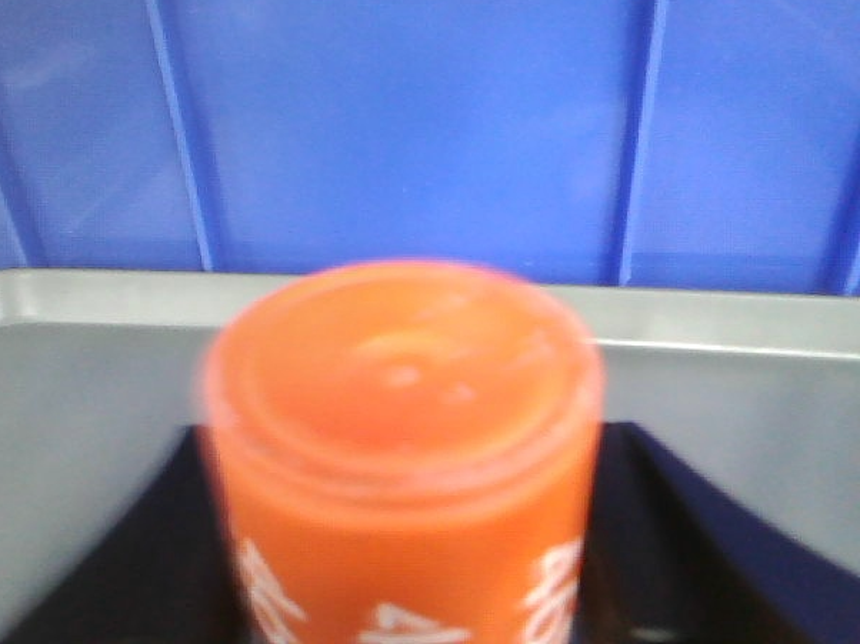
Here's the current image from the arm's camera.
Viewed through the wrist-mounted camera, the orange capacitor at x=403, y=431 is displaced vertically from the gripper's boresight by 3.0 cm up.
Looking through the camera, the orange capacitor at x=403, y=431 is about 7.4 cm away.
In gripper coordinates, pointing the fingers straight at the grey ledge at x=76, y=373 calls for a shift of 10.0 cm left and 3.6 cm down.
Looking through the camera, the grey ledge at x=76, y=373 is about 22.0 cm away.
